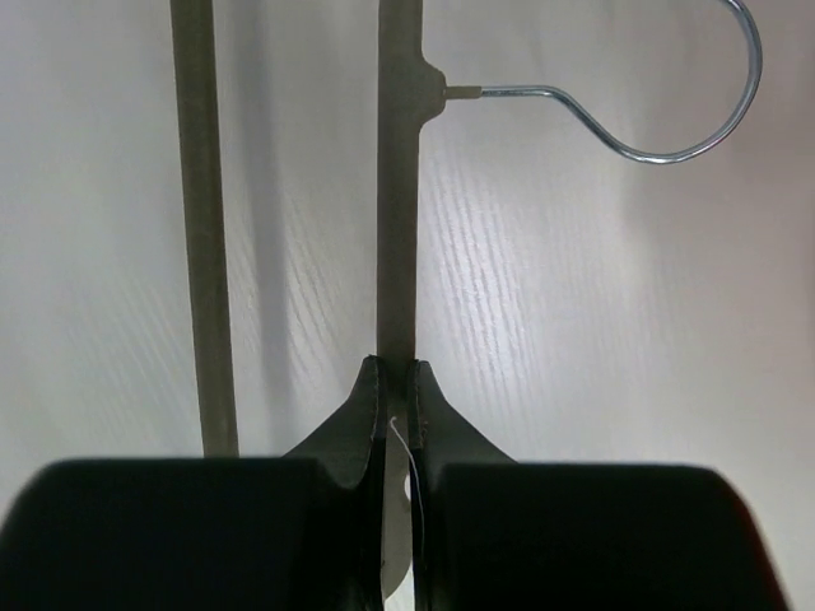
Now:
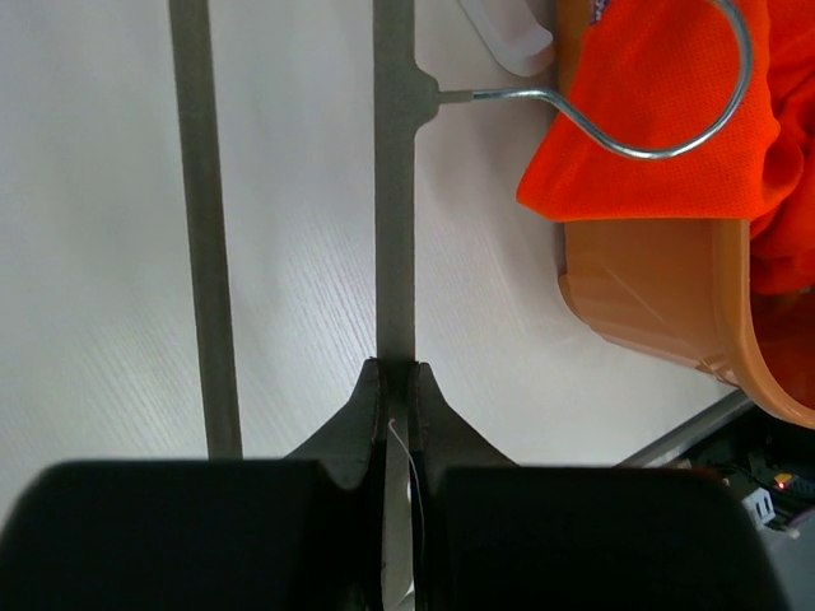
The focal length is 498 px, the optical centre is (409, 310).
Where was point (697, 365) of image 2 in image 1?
out of view
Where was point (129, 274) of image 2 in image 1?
[256, 277]
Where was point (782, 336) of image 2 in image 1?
out of view
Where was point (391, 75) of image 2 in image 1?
moved
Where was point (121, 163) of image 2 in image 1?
[263, 110]
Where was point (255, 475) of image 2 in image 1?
on the gripper
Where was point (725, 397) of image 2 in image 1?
out of view
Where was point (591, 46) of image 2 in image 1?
out of view
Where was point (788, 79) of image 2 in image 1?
out of view
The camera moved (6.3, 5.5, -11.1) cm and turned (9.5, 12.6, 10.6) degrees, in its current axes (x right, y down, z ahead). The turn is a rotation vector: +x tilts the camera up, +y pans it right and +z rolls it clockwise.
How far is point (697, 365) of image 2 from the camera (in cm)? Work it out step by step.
Same point in image 1: out of view, so can't triangulate
Estimated depth ≈ 27.7 cm
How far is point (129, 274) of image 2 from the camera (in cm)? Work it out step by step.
Same point in image 1: (256, 277)
Lens distortion: small
Corrected for the turn = (256, 277) rotated by (-9.5, -12.6, -10.6) degrees = (128, 403)
Disparity in y = 403 − 274 = 129 px
Pixels from centre = 403 − 310 = 93 px
Depth = (focal length × move down − pixels from centre × move ahead) ÷ disparity = (498 × 5.5 − 93 × (-11.1)) ÷ 129 = (2739 − (-1032.3)) ÷ 129 = 3771.3 ÷ 129 = 29.2 cm
